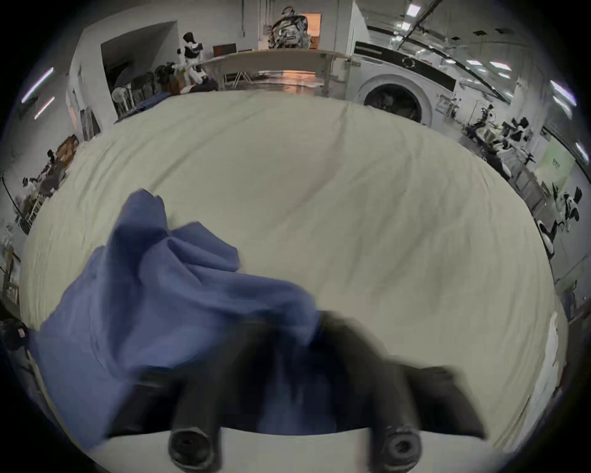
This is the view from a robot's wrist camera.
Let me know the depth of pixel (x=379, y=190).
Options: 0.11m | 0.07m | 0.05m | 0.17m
0.17m
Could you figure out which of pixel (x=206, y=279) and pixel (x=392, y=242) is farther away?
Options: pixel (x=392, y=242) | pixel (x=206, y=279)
pixel (x=392, y=242)
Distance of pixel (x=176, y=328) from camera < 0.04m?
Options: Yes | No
No
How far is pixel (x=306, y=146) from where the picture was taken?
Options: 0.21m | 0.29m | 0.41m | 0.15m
0.21m
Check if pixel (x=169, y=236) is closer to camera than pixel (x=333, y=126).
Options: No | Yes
Yes
